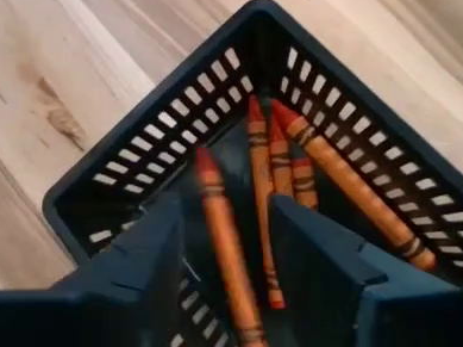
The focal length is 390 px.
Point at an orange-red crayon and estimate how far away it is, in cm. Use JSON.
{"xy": [410, 246], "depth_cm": 15.1}
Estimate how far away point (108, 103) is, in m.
0.203
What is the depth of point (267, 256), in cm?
16.6
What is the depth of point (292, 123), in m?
0.165
